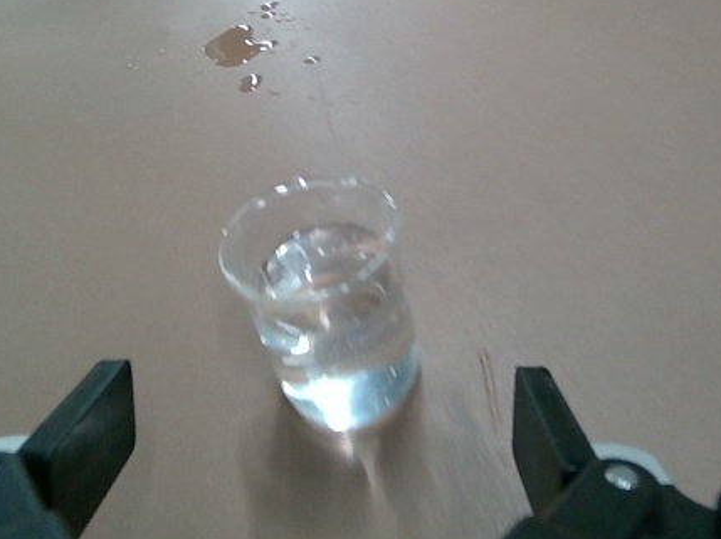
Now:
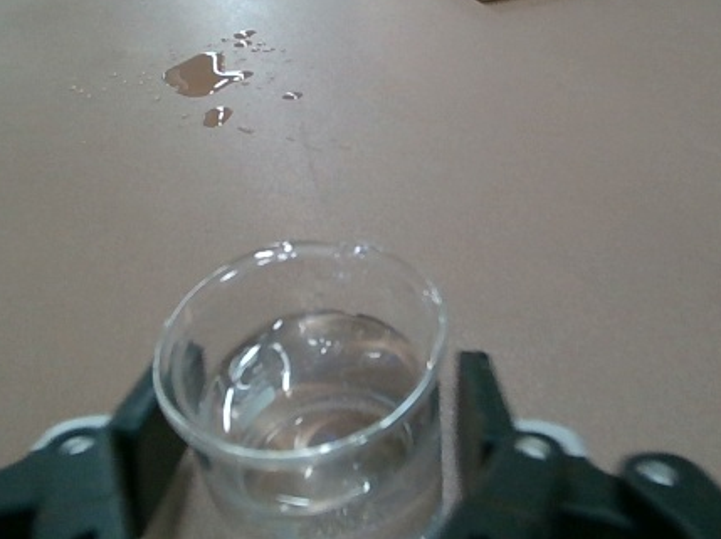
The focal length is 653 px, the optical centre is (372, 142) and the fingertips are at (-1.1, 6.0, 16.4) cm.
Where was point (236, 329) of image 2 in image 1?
[272, 242]
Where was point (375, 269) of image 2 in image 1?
[361, 194]
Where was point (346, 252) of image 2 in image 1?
[341, 183]
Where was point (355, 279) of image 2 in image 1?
[346, 201]
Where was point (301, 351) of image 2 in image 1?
[316, 254]
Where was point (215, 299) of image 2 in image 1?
[256, 223]
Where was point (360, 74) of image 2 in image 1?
[369, 36]
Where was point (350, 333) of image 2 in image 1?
[345, 240]
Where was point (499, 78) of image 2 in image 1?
[488, 31]
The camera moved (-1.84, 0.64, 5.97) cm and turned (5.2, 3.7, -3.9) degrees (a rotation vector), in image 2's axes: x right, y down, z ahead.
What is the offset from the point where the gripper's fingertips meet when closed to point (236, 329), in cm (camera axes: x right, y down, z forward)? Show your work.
Same point in image 1: (272, 242)
Lens distortion: small
Without the rotation = (272, 242) rotated by (-5.2, -3.7, 3.9) degrees = (217, 297)
Disparity in y = 297 - 329 = -32 px
Pixels from centre = 297 - 142 = 155 px
Depth = (focal length * move down - pixels from centre * move ahead) / disparity = (653 * 0.64 - 155 * 5.97) / (-32) = (417.92 - 925.35) / (-32) = -507.43 / (-32) = 15.9 cm
Right of the camera = (x - centre x) * depth / focal length = (236 - 372) * 15.9 / 653 = -3.3 cm
Down from the camera = (y - centre y) * depth / focal length = (329 - 142) * 15.9 / 653 = 4.6 cm
From the fingertips = (right, down, depth) - fingertips = (-3.3, 4.6, 15.9) - (-1.1, 6.0, 16.4) = (-2.2, -1.4, -0.5) cm
Between the fingers? maybe
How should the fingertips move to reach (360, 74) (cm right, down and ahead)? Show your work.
Same point in image 1: (369, 36)
Lens distortion: small
Without the rotation = (369, 36) rotated by (-5.2, -3.7, 3.9) degrees = (332, 95)
Disparity in x = 332 - 360 = -28 px
Pixels from centre = 332 - 372 = -40 px
Depth = (focal length * move right - pixels from centre * move ahead) / disparity = (653 * (-1.84) - (-40) * 5.97) / (-28) = (-1201.52 - (-238.8)) / (-28) = -962.72 / (-28) = 34.4 cm
Right of the camera = (x - centre x) * depth / focal length = (360 - 372) * 34.4 / 653 = -0.6 cm
Down from the camera = (y - centre y) * depth / focal length = (74 - 142) * 34.4 / 653 = -3.6 cm
From the fingertips = (right, down, depth) - fingertips = (-0.6, -3.6, 34.4) - (-1.1, 6.0, 16.4) = (0.5, -9.6, 18.0) cm
Between the fingers? no
